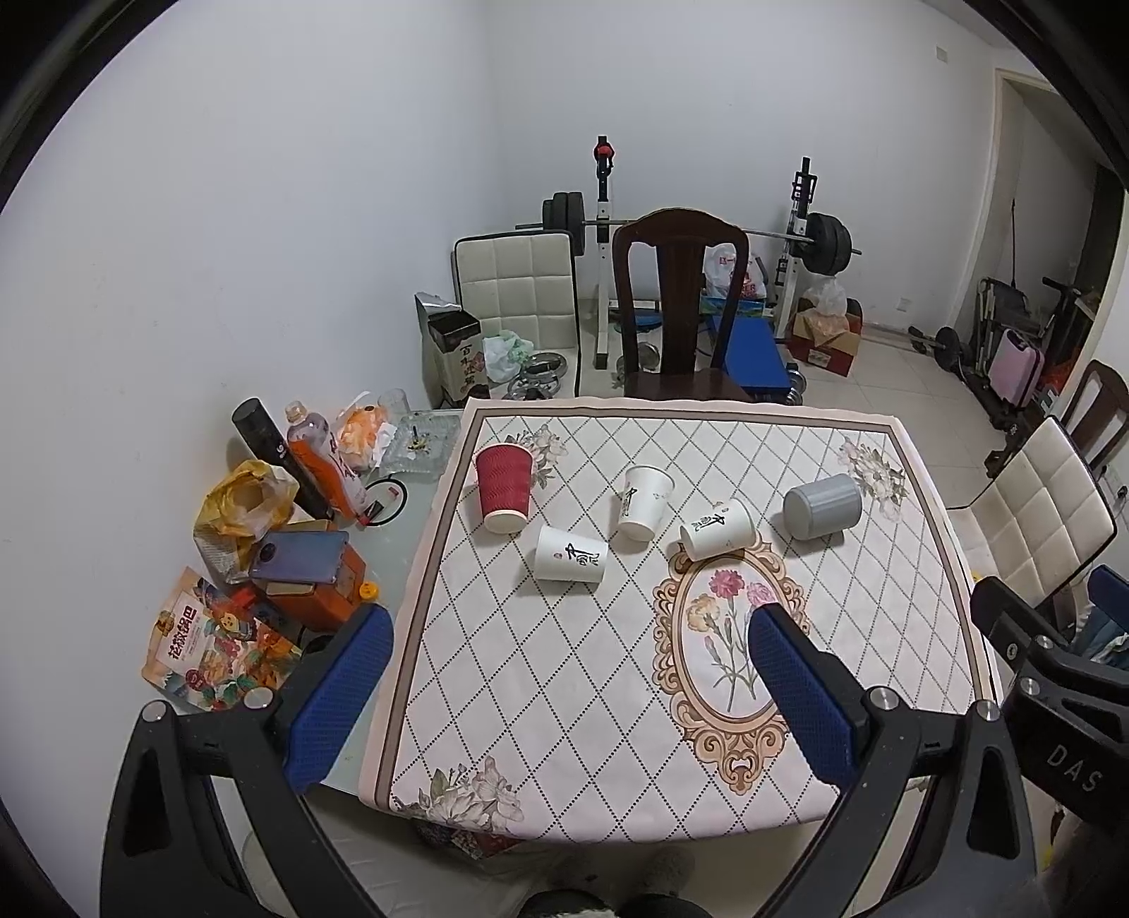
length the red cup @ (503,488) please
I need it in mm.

134

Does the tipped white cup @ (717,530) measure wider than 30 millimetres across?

yep

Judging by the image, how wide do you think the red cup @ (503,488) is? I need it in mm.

79

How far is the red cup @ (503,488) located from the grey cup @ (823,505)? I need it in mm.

455

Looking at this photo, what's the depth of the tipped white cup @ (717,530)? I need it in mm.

542

